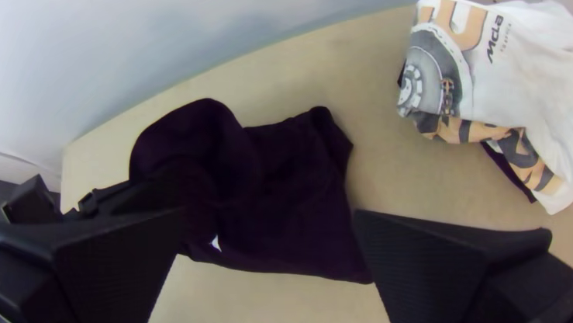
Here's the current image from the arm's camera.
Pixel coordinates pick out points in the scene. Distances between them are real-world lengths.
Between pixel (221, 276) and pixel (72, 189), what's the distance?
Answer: around 0.59 metres
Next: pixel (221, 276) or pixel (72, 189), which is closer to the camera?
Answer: pixel (221, 276)
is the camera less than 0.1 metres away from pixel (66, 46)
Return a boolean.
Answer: false
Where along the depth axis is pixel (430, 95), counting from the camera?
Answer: around 0.22 metres
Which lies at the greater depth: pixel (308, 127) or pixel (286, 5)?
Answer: pixel (286, 5)
